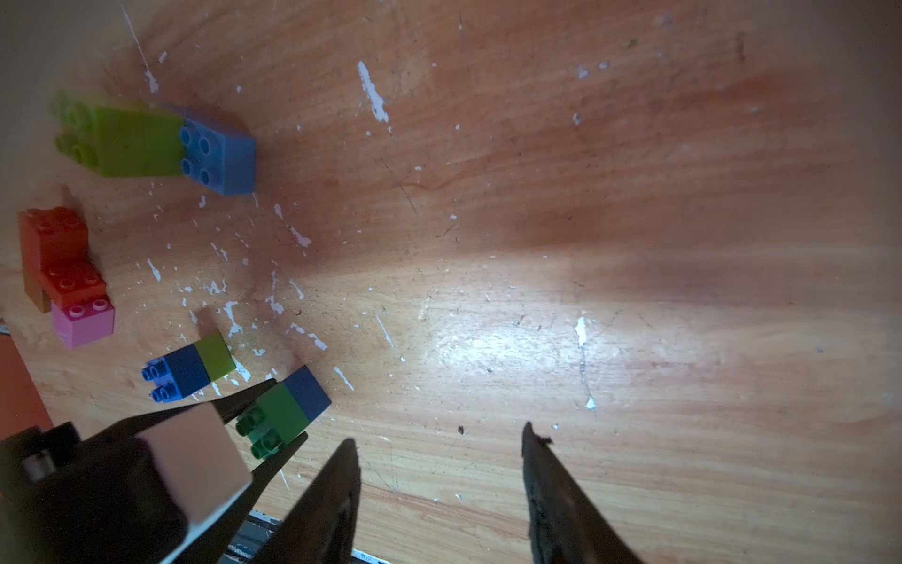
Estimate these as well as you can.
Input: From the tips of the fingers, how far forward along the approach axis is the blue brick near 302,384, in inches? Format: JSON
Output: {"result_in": 4.5}
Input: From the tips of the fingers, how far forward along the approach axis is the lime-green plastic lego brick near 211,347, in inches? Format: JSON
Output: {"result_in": 6.1}
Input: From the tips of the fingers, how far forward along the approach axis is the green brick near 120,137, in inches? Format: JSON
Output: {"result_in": 4.6}
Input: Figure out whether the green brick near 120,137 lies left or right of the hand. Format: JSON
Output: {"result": "left"}
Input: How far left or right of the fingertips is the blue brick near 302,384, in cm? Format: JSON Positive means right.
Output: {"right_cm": -10.7}
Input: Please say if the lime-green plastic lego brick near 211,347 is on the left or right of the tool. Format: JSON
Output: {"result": "left"}
